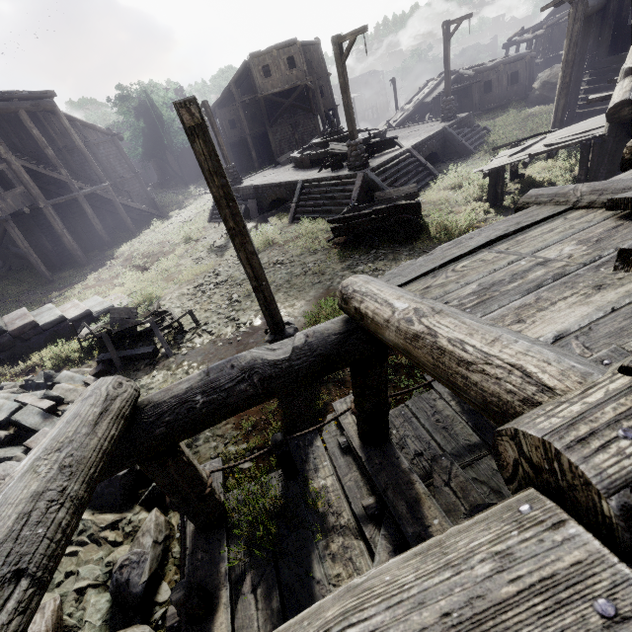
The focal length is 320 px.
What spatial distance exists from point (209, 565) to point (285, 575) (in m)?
0.91

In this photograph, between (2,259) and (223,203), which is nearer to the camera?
(223,203)

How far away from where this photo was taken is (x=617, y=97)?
288 inches

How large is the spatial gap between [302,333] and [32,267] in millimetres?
26681

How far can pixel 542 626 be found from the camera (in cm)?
61

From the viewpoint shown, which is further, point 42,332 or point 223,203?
point 42,332

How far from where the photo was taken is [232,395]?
2814 millimetres

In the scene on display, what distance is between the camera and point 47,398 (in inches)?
272

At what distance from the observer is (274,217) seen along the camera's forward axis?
16609 millimetres

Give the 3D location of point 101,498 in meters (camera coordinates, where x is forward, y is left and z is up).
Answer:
(4.63, 3.15, -2.67)

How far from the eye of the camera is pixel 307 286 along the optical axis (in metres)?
9.61

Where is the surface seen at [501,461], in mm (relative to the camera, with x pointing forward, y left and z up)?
(1111, -651, -512)

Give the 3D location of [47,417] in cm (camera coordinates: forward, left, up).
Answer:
(657, 557, -210)

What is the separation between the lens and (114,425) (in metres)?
2.18

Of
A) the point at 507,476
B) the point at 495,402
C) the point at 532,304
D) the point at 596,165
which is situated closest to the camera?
the point at 507,476

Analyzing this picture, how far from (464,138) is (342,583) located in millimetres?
21227

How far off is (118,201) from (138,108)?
18.3 meters

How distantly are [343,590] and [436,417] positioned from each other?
4.09 meters

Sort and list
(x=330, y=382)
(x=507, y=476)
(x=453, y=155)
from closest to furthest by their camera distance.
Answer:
(x=507, y=476) → (x=330, y=382) → (x=453, y=155)

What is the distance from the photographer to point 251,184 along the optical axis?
1889cm

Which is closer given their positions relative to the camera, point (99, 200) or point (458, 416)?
point (458, 416)

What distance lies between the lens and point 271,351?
3090 mm

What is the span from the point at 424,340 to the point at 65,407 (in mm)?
8380
